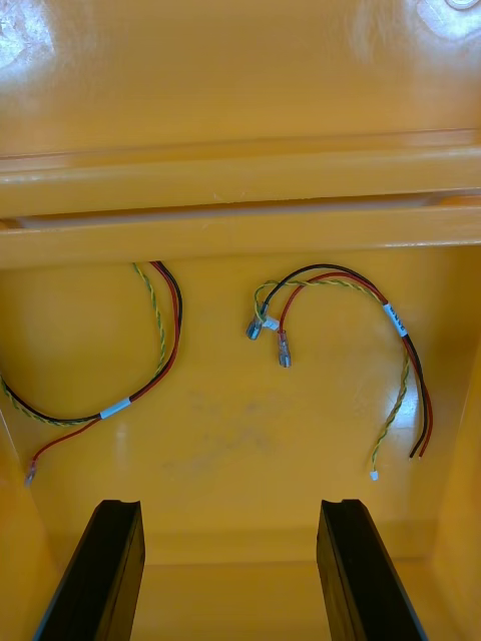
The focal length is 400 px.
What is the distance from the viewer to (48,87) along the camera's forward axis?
0.588ft

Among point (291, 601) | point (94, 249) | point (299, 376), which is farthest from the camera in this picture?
point (291, 601)

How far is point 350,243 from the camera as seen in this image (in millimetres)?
145

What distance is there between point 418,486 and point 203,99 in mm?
285

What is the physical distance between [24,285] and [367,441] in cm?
23.4

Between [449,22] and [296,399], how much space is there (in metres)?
0.204

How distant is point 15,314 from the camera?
0.225 meters

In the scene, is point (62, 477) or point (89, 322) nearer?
point (89, 322)

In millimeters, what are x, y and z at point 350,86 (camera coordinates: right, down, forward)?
(55, -108, 181)

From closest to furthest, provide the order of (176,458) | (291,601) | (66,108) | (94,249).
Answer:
(94,249)
(66,108)
(176,458)
(291,601)

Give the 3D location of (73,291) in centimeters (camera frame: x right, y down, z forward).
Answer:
(-8.8, -1.6, 22.0)

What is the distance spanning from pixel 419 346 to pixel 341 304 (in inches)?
2.24

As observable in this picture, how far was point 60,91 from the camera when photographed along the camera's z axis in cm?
18.0

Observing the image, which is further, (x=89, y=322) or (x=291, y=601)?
(x=291, y=601)

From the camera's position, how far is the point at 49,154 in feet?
0.628

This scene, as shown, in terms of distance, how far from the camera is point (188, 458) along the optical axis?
0.884ft

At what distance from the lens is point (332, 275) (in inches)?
8.54

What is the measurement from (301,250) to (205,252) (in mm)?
35

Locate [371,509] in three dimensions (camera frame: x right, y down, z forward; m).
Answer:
(0.104, 0.141, 0.292)

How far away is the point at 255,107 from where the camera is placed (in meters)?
0.184

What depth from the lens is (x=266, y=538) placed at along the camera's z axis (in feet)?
0.993

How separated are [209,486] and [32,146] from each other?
0.774 feet

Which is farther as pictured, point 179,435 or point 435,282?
point 179,435
